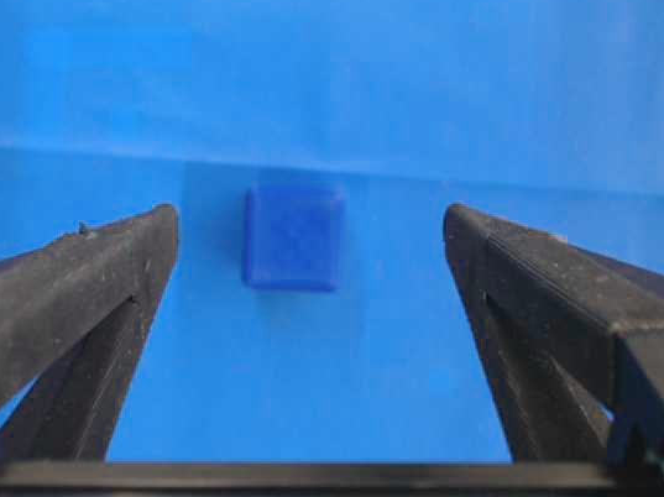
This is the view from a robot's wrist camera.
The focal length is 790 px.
Operator: What's the minimum gripper opening that fits around the blue block at (x=294, y=239), in mm?
Robot: 37 mm.
Operator: How far back from the lens is the blue cloth at (x=310, y=27), in mm?
Robot: 338 mm.
